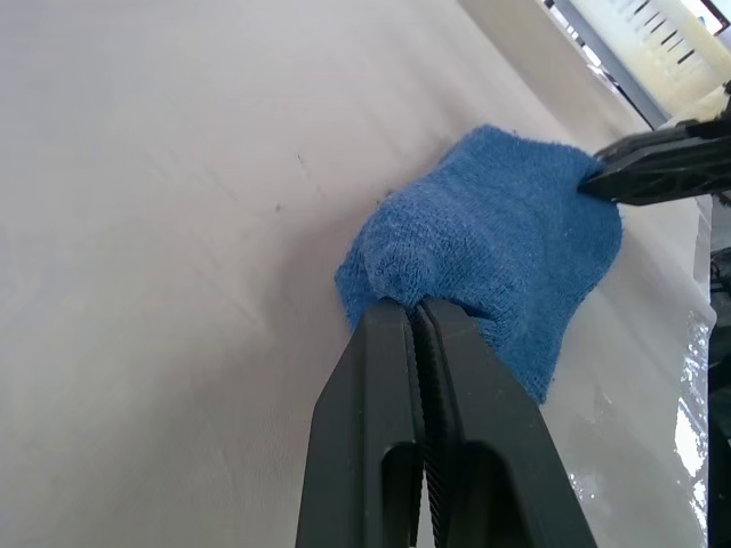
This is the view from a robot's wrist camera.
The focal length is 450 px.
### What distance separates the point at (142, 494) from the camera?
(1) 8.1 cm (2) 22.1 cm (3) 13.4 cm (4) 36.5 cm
(1)

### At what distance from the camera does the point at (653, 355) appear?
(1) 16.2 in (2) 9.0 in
(2)

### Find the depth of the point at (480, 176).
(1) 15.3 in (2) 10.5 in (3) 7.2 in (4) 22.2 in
(3)

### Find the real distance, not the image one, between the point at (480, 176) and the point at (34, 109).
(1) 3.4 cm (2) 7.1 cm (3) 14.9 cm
(3)

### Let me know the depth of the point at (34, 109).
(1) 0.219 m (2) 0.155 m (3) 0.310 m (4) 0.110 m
(4)

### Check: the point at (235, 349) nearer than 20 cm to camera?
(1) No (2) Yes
(2)

